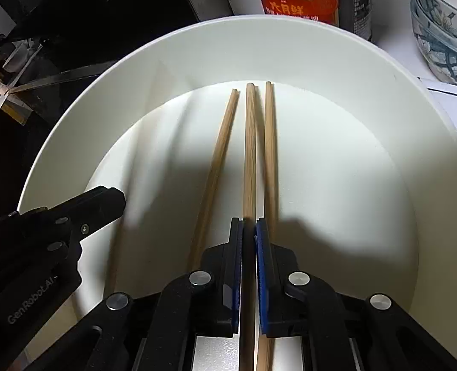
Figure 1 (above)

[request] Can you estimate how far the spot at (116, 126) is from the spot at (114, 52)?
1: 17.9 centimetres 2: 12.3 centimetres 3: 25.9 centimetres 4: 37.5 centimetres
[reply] 1
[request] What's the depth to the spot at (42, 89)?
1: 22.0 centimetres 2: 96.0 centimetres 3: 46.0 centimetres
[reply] 3
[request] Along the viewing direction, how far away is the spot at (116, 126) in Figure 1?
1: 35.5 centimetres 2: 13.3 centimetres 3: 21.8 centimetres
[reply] 3
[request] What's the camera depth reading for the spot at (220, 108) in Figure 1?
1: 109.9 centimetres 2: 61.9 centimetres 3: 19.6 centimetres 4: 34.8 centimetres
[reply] 3
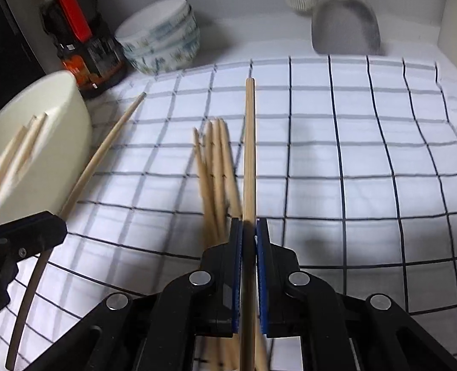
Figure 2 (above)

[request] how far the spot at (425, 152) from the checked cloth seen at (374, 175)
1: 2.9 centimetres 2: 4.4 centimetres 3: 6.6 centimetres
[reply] 3
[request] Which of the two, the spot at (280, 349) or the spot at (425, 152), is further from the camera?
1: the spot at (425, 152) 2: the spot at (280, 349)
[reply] 1
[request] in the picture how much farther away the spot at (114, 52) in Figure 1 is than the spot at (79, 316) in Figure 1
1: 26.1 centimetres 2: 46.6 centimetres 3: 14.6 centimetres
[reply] 3
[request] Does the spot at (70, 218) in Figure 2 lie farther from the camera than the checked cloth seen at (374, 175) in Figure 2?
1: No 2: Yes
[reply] 2
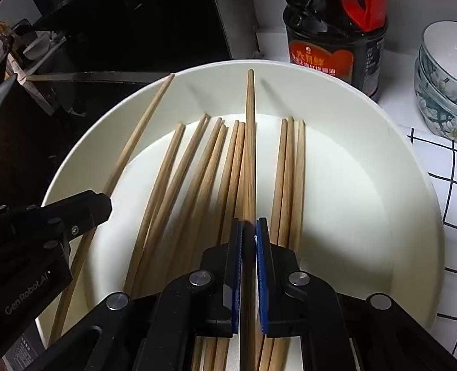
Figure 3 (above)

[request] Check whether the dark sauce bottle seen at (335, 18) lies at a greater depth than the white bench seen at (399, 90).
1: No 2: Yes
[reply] 1
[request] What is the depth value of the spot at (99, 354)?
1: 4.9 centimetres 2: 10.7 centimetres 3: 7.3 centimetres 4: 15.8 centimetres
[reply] 1
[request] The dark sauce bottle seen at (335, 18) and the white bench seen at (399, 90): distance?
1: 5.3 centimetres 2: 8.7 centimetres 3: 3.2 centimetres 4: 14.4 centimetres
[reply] 4
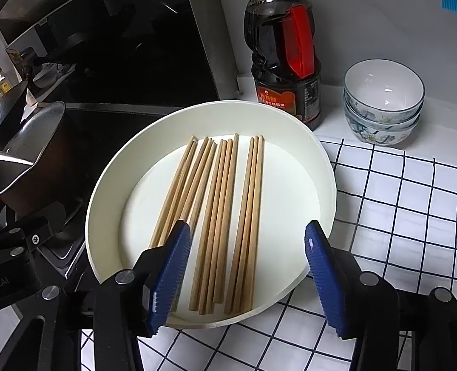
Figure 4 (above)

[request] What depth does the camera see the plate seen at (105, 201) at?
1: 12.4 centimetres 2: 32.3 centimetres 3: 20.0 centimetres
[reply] 2
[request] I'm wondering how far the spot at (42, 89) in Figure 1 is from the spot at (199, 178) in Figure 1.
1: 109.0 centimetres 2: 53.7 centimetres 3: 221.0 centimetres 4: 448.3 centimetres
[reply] 2
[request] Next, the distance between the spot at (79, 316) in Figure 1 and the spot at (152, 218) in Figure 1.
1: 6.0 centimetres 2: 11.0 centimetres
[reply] 2
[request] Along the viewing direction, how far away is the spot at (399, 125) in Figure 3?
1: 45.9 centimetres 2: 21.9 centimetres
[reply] 2
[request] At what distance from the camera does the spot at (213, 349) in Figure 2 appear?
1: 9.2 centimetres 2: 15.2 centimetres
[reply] 2
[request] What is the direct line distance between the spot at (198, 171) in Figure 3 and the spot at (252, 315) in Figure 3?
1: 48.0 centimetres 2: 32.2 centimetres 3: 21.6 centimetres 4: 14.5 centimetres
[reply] 4
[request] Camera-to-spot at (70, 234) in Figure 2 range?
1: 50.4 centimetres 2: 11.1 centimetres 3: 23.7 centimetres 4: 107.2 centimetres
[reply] 3
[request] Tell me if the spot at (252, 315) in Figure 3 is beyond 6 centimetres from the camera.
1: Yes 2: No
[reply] 1
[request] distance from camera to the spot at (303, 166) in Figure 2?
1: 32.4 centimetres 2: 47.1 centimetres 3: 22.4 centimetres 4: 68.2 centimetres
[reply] 3
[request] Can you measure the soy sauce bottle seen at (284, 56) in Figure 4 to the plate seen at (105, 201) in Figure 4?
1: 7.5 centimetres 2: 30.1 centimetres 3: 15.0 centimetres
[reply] 2
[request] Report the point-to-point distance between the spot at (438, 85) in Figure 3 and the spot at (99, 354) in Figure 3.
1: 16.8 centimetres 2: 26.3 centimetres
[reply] 2
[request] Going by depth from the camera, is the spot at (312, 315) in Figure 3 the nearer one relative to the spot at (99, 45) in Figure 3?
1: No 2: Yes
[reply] 2
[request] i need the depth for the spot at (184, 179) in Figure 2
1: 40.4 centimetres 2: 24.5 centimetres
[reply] 2
